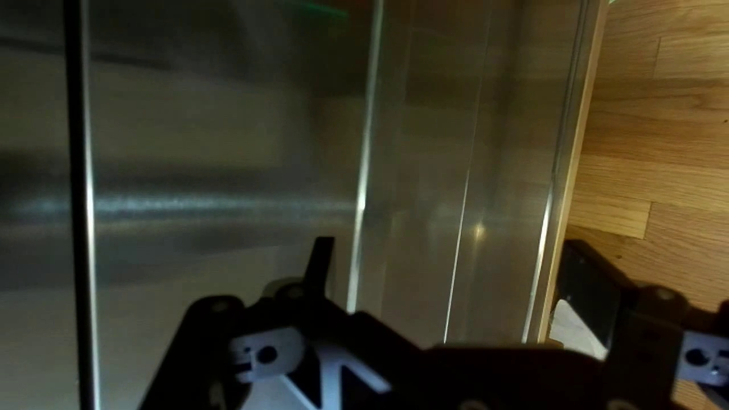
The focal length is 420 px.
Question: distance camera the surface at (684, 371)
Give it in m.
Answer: About 0.113 metres.

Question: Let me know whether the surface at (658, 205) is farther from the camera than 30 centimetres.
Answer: Yes.

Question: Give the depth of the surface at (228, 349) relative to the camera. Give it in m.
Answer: About 0.096 metres.

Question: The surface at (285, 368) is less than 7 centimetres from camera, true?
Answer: No.

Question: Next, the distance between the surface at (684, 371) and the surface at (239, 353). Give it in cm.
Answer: About 11.9 centimetres.

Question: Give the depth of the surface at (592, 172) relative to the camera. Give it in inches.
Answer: About 28.0 inches.

